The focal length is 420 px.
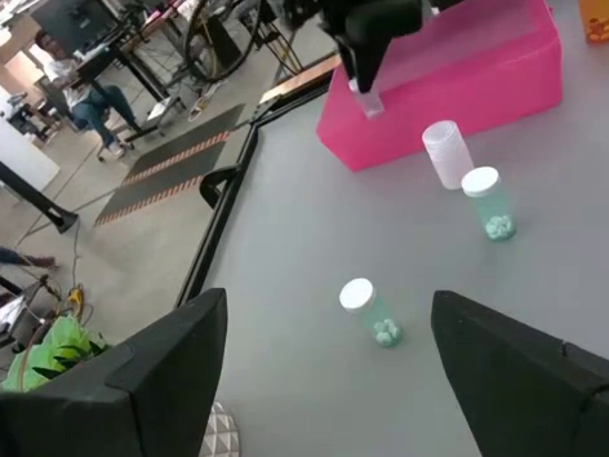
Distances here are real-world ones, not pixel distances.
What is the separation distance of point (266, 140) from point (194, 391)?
0.67 meters

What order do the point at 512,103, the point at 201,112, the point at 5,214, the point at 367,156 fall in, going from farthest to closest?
the point at 5,214 > the point at 201,112 > the point at 367,156 > the point at 512,103

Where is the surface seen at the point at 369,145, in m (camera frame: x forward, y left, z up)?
(0.479, -0.074, 0.095)

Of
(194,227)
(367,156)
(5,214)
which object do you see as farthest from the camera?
(5,214)

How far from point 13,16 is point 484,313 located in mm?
6006

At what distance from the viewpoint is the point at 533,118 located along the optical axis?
0.41m

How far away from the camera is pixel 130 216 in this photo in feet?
10.62

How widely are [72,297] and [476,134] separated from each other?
3.00 metres

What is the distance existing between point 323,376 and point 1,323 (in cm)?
339.3

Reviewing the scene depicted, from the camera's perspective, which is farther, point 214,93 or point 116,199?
point 214,93

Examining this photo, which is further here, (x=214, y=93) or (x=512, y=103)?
(x=214, y=93)

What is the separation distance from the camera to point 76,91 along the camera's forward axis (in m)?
3.93

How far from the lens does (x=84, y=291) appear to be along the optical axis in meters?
2.82

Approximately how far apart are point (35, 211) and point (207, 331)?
17.413 feet

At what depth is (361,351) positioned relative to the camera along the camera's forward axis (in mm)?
342

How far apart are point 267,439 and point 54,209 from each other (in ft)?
13.68

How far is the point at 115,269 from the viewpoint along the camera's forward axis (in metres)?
2.78

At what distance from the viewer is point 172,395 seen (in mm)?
70

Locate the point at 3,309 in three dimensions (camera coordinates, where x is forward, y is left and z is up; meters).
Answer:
(3.051, 2.269, -0.607)

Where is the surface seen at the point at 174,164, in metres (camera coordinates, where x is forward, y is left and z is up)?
(3.468, 1.085, 0.533)

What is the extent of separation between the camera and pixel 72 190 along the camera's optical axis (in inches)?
187.06

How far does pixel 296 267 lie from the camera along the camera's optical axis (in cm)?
45.5
